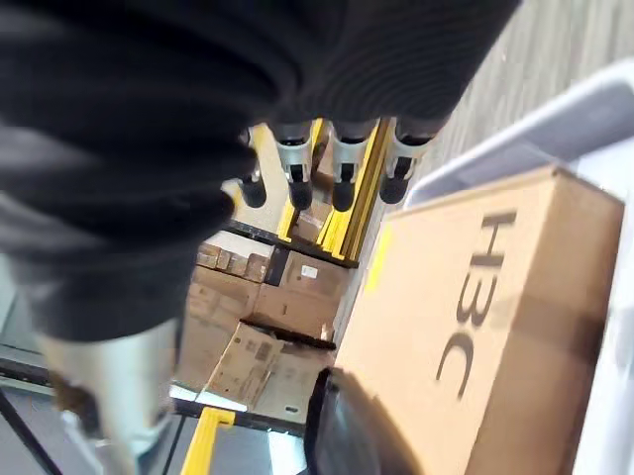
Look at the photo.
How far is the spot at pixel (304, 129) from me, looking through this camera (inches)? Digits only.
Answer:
5.1
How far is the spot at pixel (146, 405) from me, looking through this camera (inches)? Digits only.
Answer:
4.3
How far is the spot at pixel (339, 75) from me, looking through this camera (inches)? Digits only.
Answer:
2.9
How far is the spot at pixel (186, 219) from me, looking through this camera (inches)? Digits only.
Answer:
2.7
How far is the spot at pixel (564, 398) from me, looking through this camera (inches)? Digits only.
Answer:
10.0
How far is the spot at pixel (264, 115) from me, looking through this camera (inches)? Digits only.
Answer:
2.7
